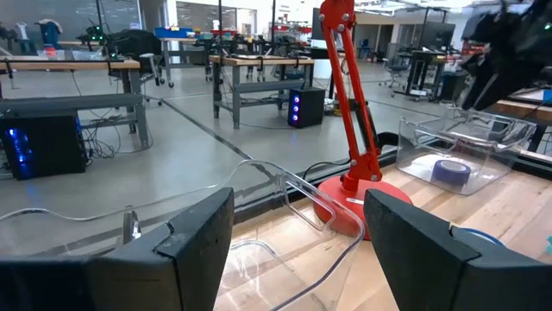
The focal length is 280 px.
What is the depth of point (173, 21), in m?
4.347
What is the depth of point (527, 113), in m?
1.501
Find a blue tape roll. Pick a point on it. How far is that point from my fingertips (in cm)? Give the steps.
Where the fingertips would meet: pixel (303, 207), depth ≈ 11.0 cm
Blue tape roll: pixel (451, 172), depth ≈ 52.0 cm
Forward = object depth - fingertip depth = 52.0 - 11.0 = 41.0 cm
Right of the fingertips ≈ 31.6 cm
Down from the fingertips ≈ 0.8 cm
Distance = sqrt(forward^2 + right^2 + down^2) = sqrt(41.0^2 + 31.6^2 + 0.8^2) = 51.8 cm
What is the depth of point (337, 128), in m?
3.737
